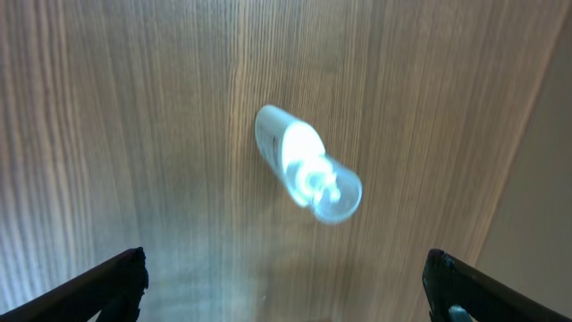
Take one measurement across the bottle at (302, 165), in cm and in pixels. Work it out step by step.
Real span: about 3.9 cm
Opposite edges: (282, 184), (324, 146)
Span in pixels = sqrt((324 - 282)^2 + (184 - 146)^2) = 57 px
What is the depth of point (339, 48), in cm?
28.5
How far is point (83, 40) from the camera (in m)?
0.218
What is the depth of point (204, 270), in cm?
31.2
